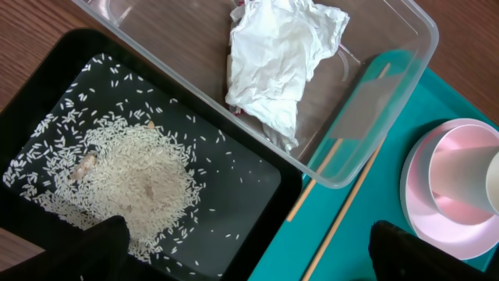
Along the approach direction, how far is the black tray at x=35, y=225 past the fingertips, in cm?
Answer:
10.8 cm
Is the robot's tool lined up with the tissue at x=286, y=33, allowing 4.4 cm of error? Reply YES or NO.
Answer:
NO
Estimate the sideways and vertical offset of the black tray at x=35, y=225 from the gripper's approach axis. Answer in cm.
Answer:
left: 20.7 cm and down: 10.5 cm
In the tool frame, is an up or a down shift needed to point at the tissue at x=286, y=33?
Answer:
up
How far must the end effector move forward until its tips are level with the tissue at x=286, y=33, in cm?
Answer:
20.7 cm
